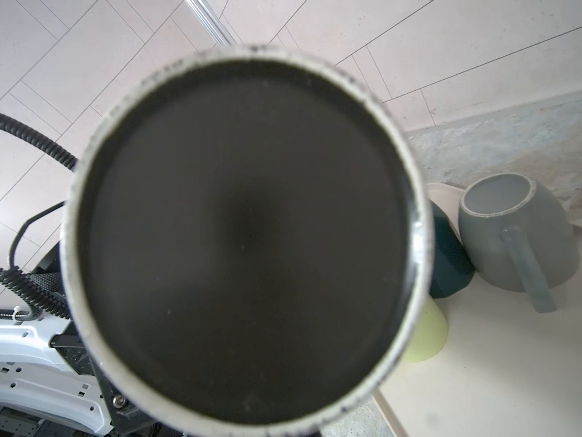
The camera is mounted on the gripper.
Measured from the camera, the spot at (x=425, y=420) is 26.1 cm away.
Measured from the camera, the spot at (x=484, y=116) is 50.3 cm away.
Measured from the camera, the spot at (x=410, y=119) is 61.1 cm away.
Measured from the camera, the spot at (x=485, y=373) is 26.1 cm away.
